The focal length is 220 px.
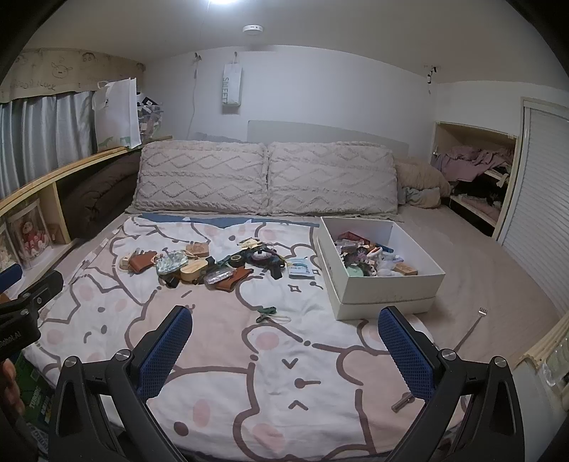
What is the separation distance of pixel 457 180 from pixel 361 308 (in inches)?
49.83

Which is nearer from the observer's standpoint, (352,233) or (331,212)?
(352,233)

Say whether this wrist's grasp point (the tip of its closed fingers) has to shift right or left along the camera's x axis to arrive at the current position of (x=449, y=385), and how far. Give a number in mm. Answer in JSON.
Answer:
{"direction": "right", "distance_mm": 53}

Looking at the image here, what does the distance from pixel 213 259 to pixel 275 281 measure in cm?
18.9

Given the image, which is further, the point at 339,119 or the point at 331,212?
the point at 339,119

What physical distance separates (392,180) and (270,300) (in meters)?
0.908

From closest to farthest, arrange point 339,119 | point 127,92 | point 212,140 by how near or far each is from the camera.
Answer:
1. point 127,92
2. point 212,140
3. point 339,119

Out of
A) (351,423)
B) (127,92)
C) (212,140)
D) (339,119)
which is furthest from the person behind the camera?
(339,119)

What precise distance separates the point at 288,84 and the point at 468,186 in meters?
1.387

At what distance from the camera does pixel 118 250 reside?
566mm

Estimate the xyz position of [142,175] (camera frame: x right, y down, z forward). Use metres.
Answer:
(-0.692, -0.335, 0.852)

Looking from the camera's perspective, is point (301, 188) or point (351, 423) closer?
point (351, 423)

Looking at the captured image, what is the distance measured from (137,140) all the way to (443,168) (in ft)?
6.350

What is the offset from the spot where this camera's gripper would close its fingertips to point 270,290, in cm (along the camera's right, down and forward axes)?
(-3.9, 7.2, 38.1)

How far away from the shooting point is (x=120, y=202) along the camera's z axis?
2.515ft

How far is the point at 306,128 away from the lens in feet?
4.223

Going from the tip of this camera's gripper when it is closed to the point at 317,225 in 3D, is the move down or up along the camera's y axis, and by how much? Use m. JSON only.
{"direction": "up", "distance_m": 0.105}

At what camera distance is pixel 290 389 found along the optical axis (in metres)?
0.294

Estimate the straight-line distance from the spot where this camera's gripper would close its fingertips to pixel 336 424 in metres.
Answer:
0.254

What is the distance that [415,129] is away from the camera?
4.143 feet

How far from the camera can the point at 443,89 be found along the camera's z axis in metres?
0.992

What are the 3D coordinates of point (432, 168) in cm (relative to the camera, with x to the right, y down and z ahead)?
(97.4, -51.1, 116.9)

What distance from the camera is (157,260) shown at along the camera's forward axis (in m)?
0.556

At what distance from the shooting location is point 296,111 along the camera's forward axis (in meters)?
1.235

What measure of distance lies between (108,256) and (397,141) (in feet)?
5.816

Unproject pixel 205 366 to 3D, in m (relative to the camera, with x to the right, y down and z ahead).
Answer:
(-0.139, 0.209, 0.316)

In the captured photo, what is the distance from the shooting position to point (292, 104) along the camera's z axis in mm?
1208
